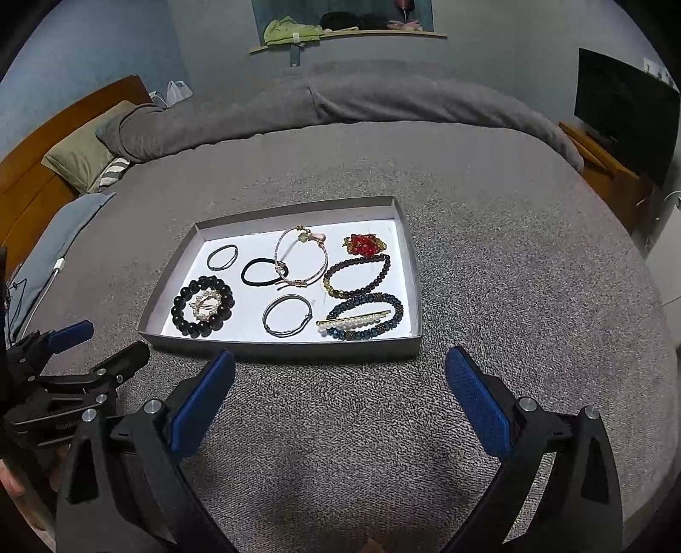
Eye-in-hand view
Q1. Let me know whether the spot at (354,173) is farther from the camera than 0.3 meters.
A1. Yes.

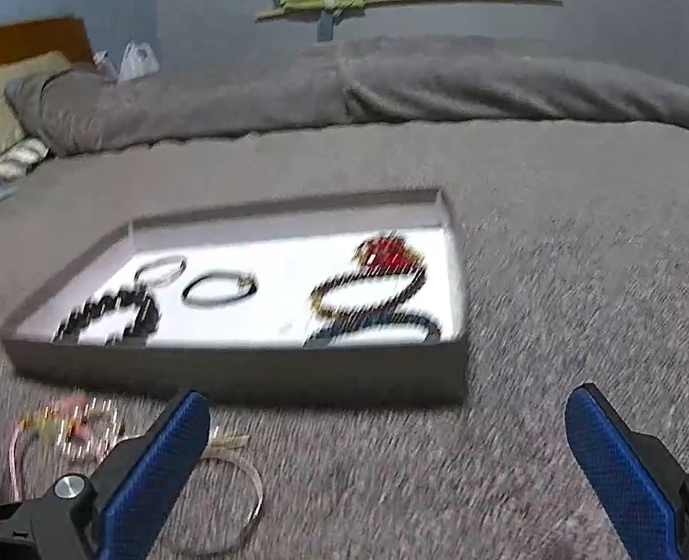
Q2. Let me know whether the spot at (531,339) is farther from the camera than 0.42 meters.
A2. No.

